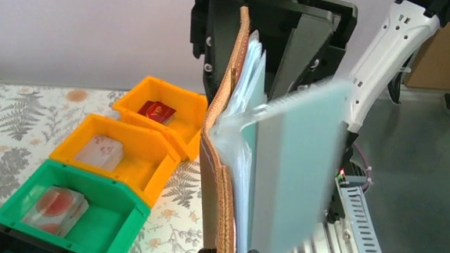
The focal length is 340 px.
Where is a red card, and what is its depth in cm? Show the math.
Pixel: (156, 110)
Edges: (143, 104), (171, 117)
Span in the image = √((171 − 143)² + (117 − 104)²) = 31 px
Actual span ≈ 6.4 cm
Distance from the camera = focal length × actual span ÷ span in the image = 340 × 6.4 ÷ 31 = 70.2 cm
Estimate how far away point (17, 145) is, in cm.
65.4
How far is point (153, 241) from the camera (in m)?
0.54
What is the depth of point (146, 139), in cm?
60.2
